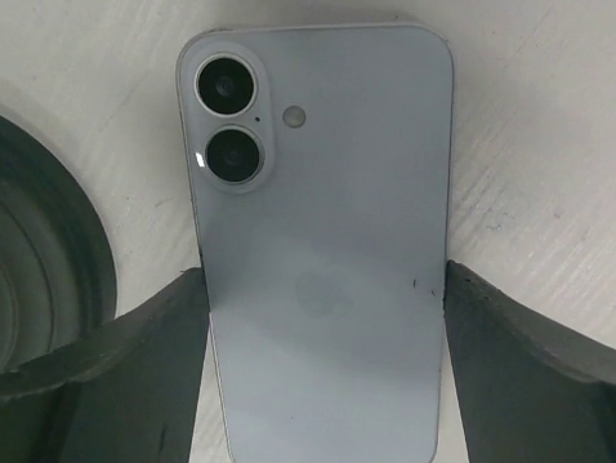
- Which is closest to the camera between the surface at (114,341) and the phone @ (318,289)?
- the surface at (114,341)
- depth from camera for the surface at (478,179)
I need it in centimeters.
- about 15 cm
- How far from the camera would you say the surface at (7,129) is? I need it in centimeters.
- about 15 cm
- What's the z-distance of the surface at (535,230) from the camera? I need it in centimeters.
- about 15 cm
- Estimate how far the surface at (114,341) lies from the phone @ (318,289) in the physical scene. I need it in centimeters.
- about 7 cm
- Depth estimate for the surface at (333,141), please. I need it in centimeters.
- about 14 cm
